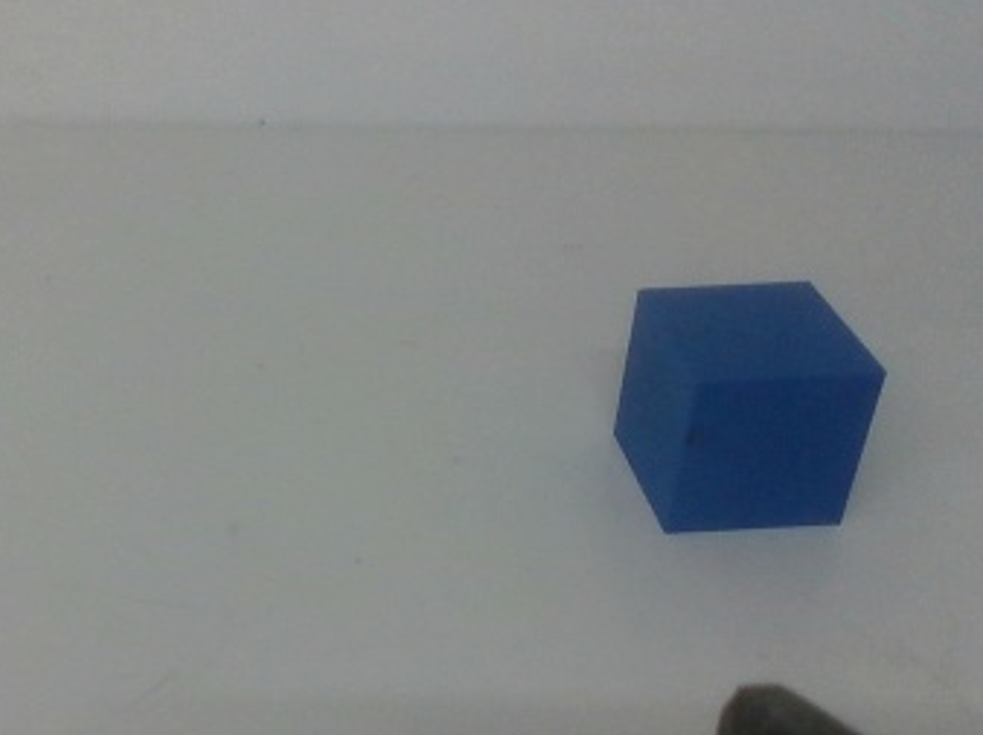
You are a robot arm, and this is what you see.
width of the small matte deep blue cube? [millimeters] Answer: Approximately 75 millimeters
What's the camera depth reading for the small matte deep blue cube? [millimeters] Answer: Approximately 337 millimeters
